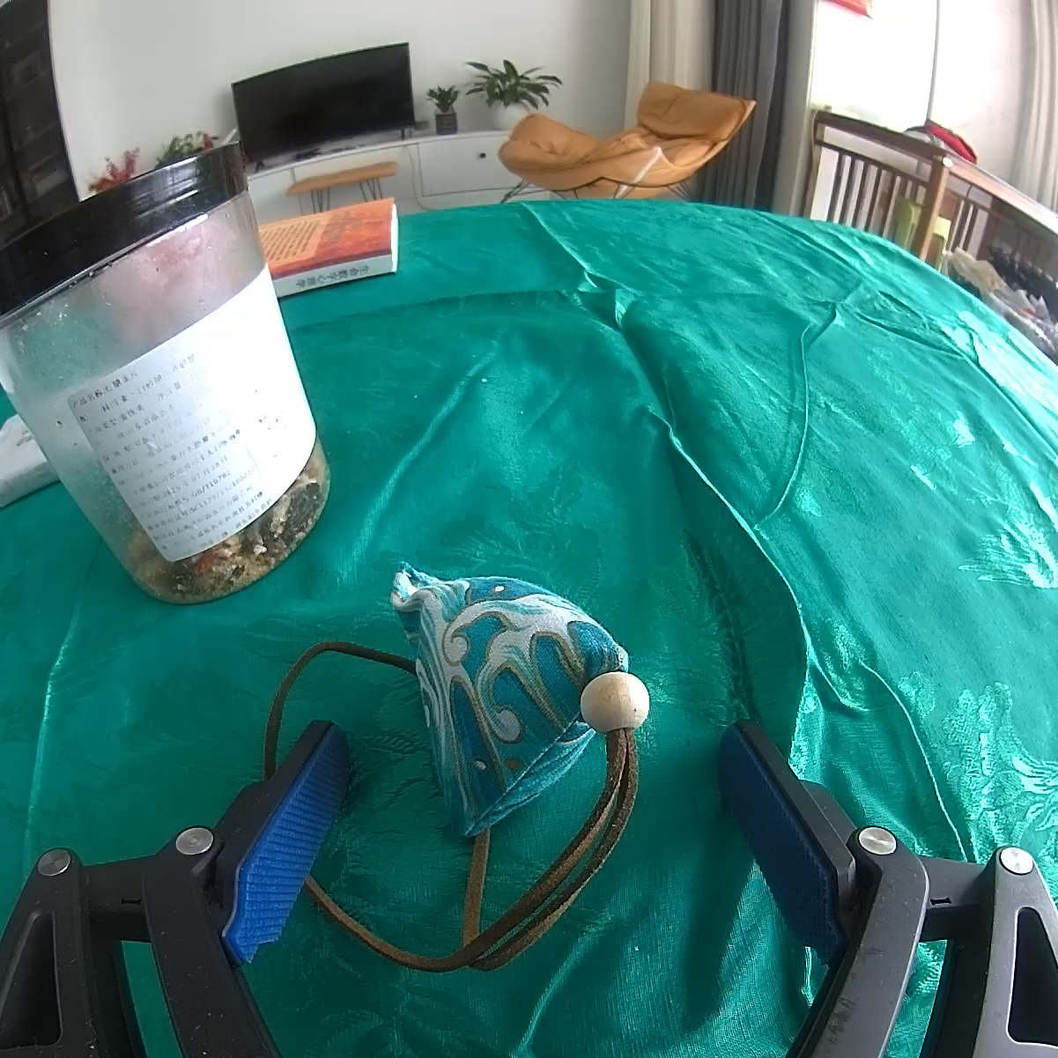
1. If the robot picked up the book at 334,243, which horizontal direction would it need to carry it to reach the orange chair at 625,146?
right
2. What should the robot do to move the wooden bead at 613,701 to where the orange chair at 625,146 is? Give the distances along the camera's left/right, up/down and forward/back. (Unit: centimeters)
right: 28.3 cm, up: 135.7 cm, forward: 118.9 cm
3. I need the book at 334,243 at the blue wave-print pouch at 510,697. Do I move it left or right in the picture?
right
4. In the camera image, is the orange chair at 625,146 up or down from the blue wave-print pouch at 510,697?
up
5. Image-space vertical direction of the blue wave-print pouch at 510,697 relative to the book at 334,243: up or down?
down
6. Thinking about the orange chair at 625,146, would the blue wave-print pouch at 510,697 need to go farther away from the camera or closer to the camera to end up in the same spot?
farther
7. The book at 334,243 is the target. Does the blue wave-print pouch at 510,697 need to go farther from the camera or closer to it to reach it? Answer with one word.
farther
